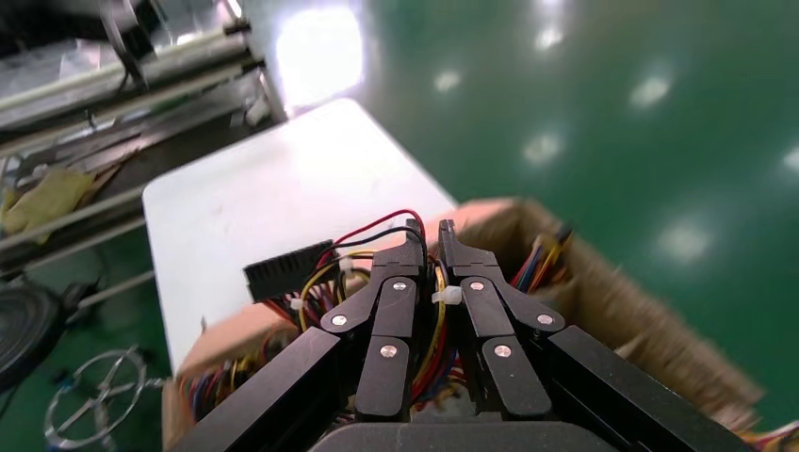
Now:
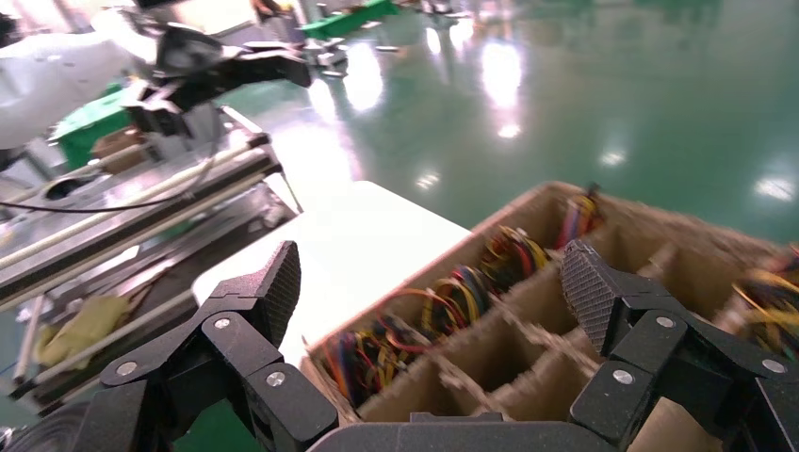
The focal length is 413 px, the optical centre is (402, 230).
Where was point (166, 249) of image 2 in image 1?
[142, 125]
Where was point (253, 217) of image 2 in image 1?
[237, 108]
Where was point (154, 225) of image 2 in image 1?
[114, 108]
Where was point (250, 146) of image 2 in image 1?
[227, 33]
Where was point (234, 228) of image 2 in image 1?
[215, 117]
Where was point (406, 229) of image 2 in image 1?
[378, 175]
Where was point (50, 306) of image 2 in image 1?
[16, 165]
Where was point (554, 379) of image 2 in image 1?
out of view
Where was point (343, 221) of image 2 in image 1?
[314, 149]
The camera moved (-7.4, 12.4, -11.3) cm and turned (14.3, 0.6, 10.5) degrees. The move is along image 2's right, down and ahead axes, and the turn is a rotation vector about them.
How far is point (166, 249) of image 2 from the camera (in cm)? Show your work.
In image 1: (142, 125)
Lens distortion: small
Corrected for the turn = (142, 125) rotated by (-14.3, -0.6, -10.5) degrees = (135, 278)
Parallax in x = 135 − 166 = -31 px
Pixels from centre = 135 − 402 = -267 px
Depth = (focal length × move right − pixels from centre × move ahead) / parallax = (413 × (-7.4) − (-267) × (-11.3)) / (-31) = (-3056.2 − 3017.1) / (-31) = -6073.3 / (-31) = 195.9 cm
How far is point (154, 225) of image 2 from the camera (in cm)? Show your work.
In image 1: (114, 108)
Lens distortion: small
Corrected for the turn = (114, 108) rotated by (-14.3, -0.6, -10.5) degrees = (107, 267)
Parallax in x = 107 − 154 = -47 px
Pixels from centre = 107 − 402 = -295 px
Depth = (focal length × move right − pixels from centre × move ahead) / parallax = (413 × (-7.4) − (-295) × (-11.3)) / (-47) = (-3056.2 − 3333.5) / (-47) = -6389.7 / (-47) = 136.0 cm
